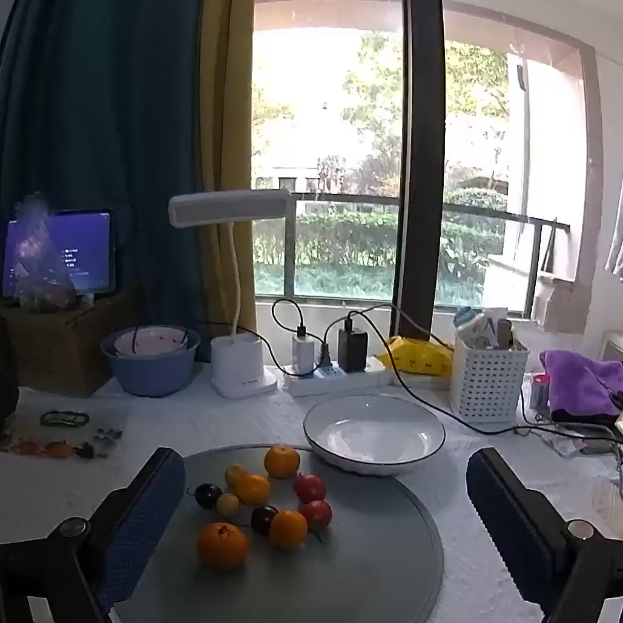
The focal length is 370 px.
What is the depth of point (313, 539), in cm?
30.8
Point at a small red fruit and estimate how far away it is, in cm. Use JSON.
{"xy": [307, 485], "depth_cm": 34.9}
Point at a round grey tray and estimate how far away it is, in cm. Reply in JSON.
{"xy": [307, 620], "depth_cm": 22.5}
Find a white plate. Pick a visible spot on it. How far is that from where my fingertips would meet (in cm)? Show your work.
Where the fingertips would meet: at (327, 448), depth ≈ 12.9 cm
White plate: at (361, 434), depth ≈ 47.2 cm
Forward = object depth − fingertip depth = 47.2 − 12.9 = 34.3 cm
Right of the fingertips ≈ 4.7 cm
Down from the fingertips ≈ 7.8 cm
Distance = √(forward² + right² + down²) = √(34.3² + 4.7² + 7.8²) = 35.5 cm
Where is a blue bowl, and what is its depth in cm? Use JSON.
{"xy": [163, 373], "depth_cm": 51.4}
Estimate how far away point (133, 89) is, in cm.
50.1
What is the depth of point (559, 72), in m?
1.410
